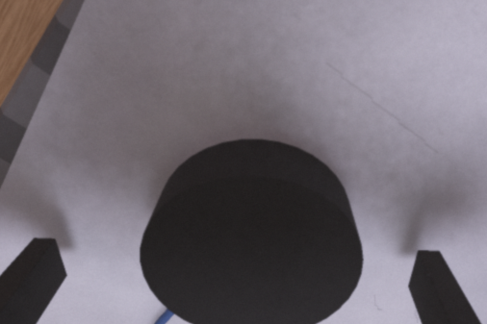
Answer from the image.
With respect to the fingers, the spot at <83, 260> is located on the left.
In the left-right direction, the cap near <252, 240> is displaced from the claw by 0.6 cm to the right.
On the wrist cam picture, the cap near <252, 240> is away from where the fingers aim, vertically, by 1.7 cm up.
Measured left/right from the fingertips, the spot at <441, 130> sits 5.4 cm to the right.
The cap near <252, 240> appears at a camera distance of 9.0 cm.
To line up on the spot at <441, 130>, the camera view shows the gripper should go up.
The spot at <83, 260> appears at a camera distance of 11.7 cm.
The forward distance from the fingertips along the approach axis to the spot at <441, 130> is 1.0 cm.
